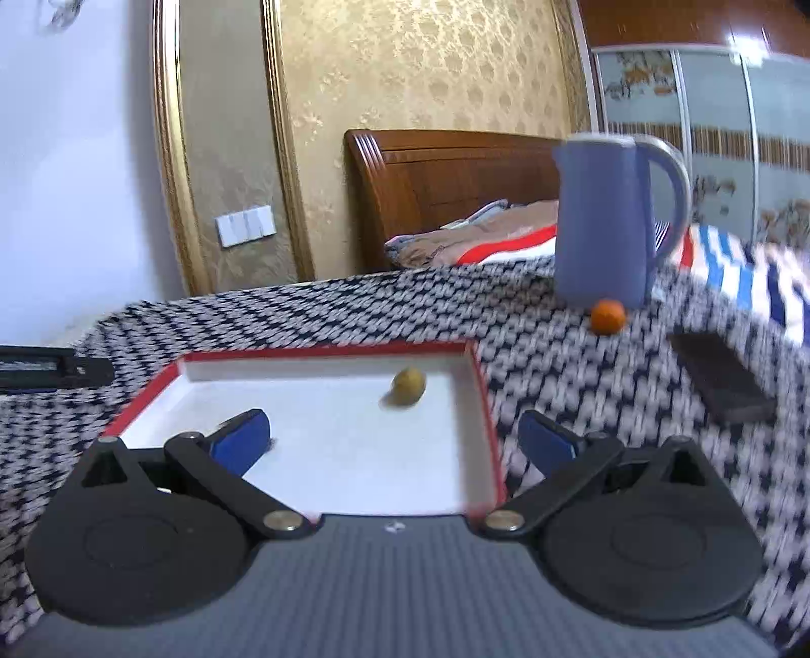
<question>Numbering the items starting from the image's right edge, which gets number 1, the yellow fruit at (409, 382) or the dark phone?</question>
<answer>the dark phone</answer>
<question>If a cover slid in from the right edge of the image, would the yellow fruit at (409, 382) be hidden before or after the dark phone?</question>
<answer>after</answer>
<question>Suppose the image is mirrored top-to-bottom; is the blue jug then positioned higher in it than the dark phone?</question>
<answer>no</answer>
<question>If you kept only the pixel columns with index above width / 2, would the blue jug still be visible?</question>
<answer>yes</answer>
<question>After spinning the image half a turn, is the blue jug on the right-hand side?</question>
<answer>no</answer>
